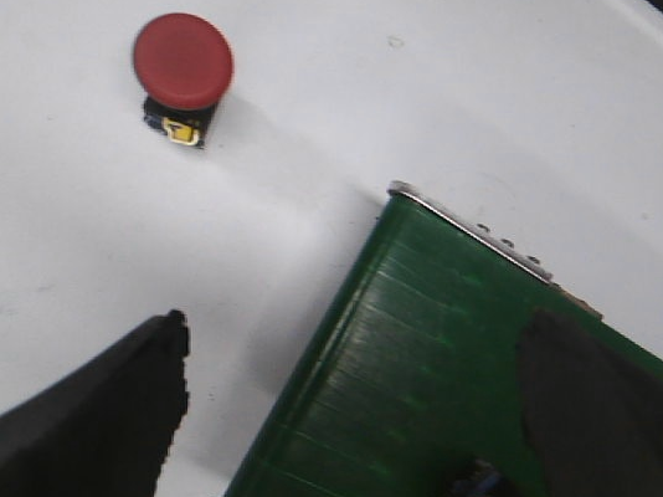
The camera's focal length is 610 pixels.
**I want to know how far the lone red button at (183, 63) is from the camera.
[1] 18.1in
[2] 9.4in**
2

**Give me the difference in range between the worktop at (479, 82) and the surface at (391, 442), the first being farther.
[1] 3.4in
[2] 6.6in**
1

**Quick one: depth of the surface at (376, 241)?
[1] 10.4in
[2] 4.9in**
1

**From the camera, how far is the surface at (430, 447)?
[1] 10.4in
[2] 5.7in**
1

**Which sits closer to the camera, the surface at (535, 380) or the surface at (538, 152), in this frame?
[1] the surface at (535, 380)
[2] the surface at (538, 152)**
1

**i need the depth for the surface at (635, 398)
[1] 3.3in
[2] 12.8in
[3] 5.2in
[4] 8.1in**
1

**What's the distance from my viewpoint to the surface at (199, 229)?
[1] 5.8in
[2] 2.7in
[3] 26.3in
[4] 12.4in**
4

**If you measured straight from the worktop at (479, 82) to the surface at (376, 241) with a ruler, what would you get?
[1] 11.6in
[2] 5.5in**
2

